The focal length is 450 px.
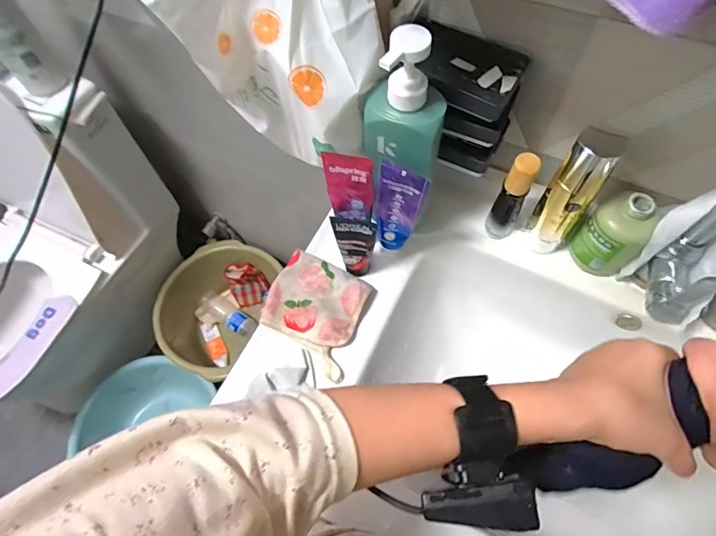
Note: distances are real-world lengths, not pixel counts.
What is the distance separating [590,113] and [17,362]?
1.169 meters

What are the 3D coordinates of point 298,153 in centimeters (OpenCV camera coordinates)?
(-7.3, -14.0, 55.5)

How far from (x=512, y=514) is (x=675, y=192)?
448 mm

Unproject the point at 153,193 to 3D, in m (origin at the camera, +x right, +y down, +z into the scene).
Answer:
(-0.501, -0.182, 1.110)

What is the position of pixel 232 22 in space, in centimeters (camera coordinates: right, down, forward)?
(-11.4, -22.4, 41.1)

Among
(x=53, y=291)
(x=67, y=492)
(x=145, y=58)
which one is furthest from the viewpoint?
(x=53, y=291)

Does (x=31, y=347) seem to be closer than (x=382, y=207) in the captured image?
No

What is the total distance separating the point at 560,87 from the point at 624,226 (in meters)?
0.168

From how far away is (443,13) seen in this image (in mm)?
482

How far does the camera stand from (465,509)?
28.0cm

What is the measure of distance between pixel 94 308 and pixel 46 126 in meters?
0.436

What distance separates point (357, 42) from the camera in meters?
0.415

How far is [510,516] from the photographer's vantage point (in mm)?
277

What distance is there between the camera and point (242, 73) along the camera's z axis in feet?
1.598

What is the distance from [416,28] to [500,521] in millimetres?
373

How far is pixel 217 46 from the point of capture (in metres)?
0.426

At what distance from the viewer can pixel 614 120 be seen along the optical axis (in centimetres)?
48.3

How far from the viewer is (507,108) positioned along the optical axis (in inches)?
18.50

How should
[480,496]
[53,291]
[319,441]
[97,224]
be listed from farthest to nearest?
[53,291], [97,224], [480,496], [319,441]

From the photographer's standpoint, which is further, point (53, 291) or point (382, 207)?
point (53, 291)

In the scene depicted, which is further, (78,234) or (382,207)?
(78,234)

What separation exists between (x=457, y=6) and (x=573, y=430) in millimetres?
417

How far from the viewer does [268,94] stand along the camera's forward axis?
0.469 meters
